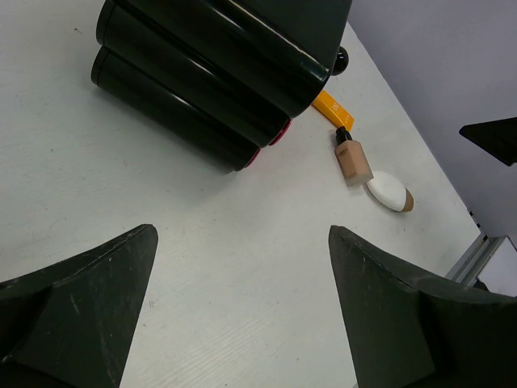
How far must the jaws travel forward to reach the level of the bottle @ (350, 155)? About 0.28 m.
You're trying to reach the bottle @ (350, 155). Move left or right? My answer: right.
